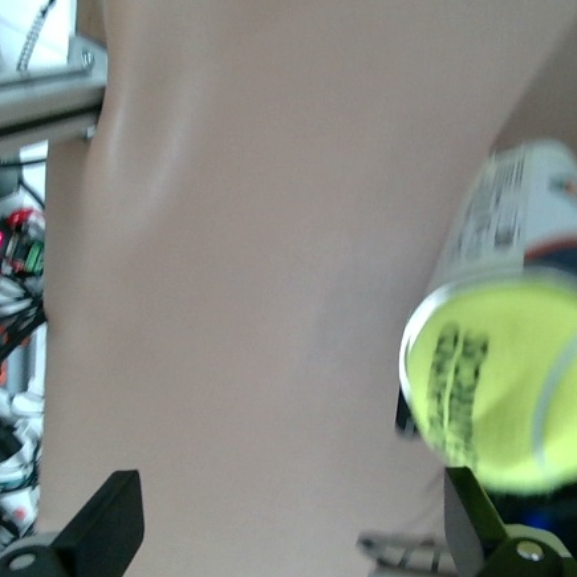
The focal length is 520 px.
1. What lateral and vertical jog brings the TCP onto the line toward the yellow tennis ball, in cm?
right 6.8, up 3.6
